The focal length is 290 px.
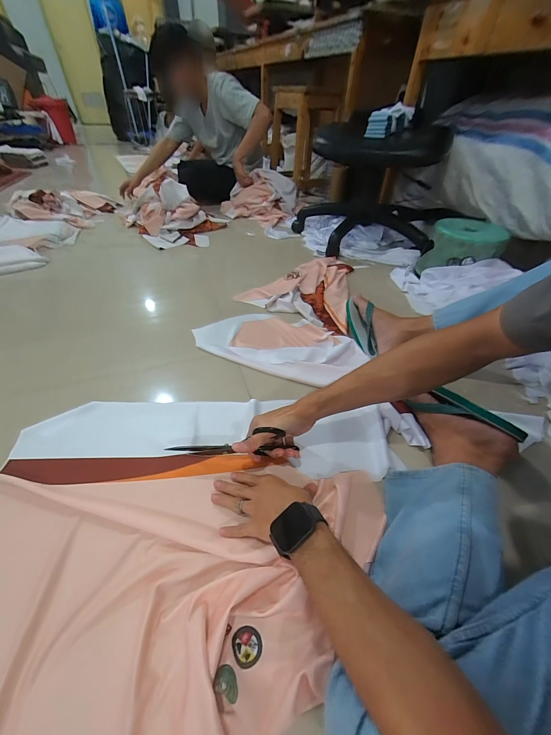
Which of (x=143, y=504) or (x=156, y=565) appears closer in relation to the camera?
(x=156, y=565)

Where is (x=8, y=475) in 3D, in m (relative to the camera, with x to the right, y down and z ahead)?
(-0.442, 0.179, 0.476)

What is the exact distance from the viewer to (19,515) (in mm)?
453

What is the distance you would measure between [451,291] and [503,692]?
38.02 inches

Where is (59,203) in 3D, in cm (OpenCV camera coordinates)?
(-113.1, -85.6, 150.2)

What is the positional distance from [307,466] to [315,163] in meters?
2.23

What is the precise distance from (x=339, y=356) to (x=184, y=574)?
20.23 inches

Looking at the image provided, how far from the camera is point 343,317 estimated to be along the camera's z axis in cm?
86.7

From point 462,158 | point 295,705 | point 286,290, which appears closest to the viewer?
point 295,705

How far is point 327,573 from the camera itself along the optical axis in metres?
0.28

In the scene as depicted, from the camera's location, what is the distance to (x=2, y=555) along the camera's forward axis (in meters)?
0.42

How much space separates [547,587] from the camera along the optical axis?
319 mm

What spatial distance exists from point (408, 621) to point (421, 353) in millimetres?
287

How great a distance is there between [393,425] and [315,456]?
0.17m

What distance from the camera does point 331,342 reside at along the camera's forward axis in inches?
28.81

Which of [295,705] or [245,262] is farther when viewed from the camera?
[245,262]

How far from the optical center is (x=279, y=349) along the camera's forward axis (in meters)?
0.72

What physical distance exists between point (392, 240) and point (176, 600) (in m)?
1.48

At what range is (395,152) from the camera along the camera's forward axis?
38.48 inches

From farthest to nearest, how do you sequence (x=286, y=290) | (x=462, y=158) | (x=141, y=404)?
(x=462, y=158) > (x=286, y=290) > (x=141, y=404)

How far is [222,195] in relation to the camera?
190.6cm

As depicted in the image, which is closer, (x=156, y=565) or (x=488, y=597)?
(x=488, y=597)

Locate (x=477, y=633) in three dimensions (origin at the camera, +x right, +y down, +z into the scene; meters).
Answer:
(0.194, 0.255, 0.276)
